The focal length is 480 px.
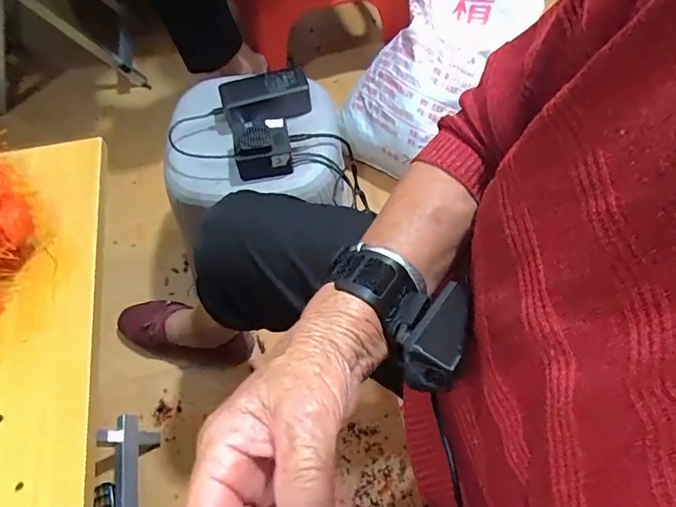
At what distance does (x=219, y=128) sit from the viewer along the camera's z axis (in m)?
0.711

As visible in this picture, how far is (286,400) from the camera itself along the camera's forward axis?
0.217 m

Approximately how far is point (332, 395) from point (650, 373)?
12.7 centimetres

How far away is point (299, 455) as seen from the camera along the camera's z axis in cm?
20.3

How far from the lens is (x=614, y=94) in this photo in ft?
0.657

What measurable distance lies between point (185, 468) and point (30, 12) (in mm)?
917

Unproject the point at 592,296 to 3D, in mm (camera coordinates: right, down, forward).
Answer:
(107, 18, 201)

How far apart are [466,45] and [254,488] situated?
2.958ft

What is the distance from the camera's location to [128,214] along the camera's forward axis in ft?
3.051

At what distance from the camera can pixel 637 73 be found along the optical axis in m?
0.190

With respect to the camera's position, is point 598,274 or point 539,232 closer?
point 598,274

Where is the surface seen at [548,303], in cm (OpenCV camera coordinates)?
(9.7, 2.3, 22.1)

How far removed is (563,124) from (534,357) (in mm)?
111

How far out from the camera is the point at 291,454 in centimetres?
20.4

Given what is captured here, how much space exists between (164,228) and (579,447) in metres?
0.921

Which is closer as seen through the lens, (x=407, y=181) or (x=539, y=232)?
(x=539, y=232)

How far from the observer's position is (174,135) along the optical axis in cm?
69.1

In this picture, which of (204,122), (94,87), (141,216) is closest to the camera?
(204,122)

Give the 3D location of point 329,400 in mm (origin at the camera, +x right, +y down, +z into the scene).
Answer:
(-4, 68, 221)

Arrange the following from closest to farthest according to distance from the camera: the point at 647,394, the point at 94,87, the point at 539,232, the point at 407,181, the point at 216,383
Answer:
the point at 647,394
the point at 539,232
the point at 407,181
the point at 216,383
the point at 94,87

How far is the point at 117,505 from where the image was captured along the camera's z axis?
2.369 ft

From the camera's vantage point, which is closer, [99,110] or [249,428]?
[249,428]

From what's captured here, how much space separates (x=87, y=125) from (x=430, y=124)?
801 millimetres
